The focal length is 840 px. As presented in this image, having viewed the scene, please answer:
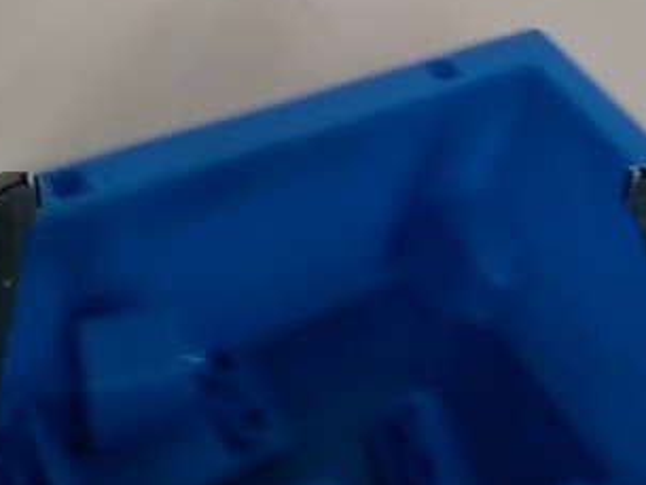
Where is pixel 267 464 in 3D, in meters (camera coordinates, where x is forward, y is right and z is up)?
(0.193, -0.012, -0.049)

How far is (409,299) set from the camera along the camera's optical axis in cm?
22.5

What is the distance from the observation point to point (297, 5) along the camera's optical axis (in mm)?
319

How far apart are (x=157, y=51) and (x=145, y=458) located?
0.521 feet

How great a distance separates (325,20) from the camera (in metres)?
0.316

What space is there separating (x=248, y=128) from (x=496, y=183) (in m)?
0.073

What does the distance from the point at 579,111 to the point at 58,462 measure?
5.11 inches

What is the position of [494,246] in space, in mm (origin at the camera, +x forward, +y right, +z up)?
(213, 43, -1)

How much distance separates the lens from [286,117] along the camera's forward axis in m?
0.166

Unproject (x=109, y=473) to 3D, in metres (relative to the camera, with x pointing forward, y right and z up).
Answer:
(0.174, -0.043, -0.046)

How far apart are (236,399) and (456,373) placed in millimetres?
56

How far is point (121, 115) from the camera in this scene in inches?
10.50

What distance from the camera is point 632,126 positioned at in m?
0.182

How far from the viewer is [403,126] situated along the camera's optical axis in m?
0.180

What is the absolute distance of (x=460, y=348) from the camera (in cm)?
21.9

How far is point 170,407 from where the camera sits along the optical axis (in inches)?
6.89
